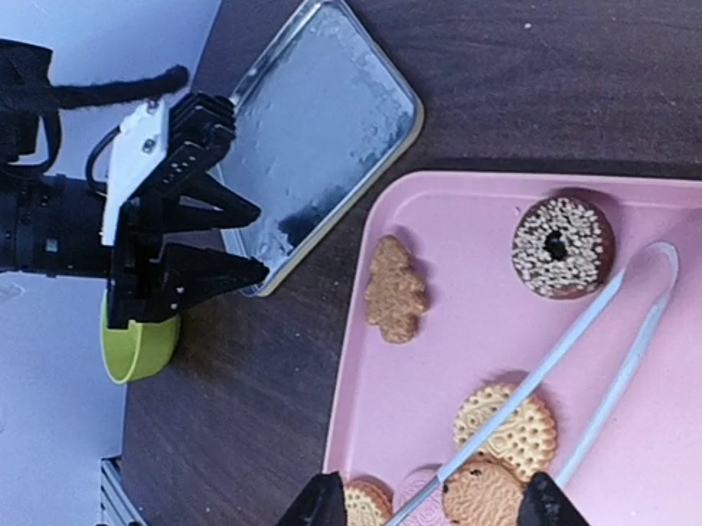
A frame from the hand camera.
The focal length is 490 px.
**Is it the pink tray or the tan cookie at (x=394, y=294) that's farther from the camera?**
Between the pink tray and the tan cookie at (x=394, y=294), the one lying at greater depth is the tan cookie.

**What size is the tan cookie at (x=394, y=294) along its longest edge? In mm, please.**
At its longest, the tan cookie at (x=394, y=294) measures roughly 55 mm.

